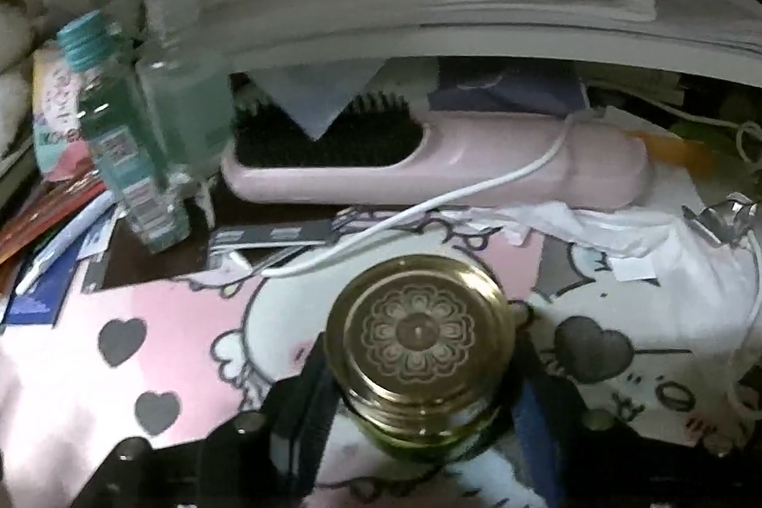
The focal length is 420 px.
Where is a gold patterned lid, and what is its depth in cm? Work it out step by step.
Pixel: (418, 332)
Edges: (333, 371), (508, 310)
Size in pixels = √((508 - 333)² + (371 - 310)²) = 185 px
Actual size ≈ 4.2 cm
Distance = focal length × actual size / size in pixels = 420 × 4.2 / 185 = 9.5 cm
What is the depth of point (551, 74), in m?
0.182
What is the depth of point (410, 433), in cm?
8.8
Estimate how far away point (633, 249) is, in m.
0.161
